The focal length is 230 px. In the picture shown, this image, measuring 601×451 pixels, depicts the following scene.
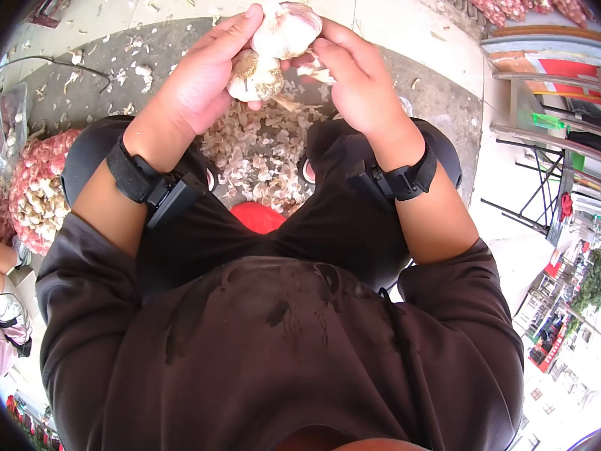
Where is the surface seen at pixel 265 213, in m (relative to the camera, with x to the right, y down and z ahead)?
(-0.107, -0.035, 0.699)

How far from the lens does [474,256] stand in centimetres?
23.9

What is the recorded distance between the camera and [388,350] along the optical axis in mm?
155

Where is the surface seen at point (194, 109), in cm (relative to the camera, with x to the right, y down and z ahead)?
(-9.0, -9.7, 16.1)

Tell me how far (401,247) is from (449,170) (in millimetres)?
136

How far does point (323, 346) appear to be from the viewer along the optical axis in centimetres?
14.7

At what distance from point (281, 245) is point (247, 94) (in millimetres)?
264

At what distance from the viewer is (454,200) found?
22.6 centimetres

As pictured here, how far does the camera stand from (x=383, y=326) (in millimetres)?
180

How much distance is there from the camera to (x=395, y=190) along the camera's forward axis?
0.746 feet

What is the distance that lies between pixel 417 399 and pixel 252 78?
11.20 inches

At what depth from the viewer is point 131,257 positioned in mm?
198

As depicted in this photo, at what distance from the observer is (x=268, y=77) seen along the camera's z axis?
0.168 meters

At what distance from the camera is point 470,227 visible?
0.240m

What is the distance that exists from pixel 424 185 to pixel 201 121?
0.216 meters

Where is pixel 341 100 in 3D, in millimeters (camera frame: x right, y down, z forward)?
(33, -103, 168)
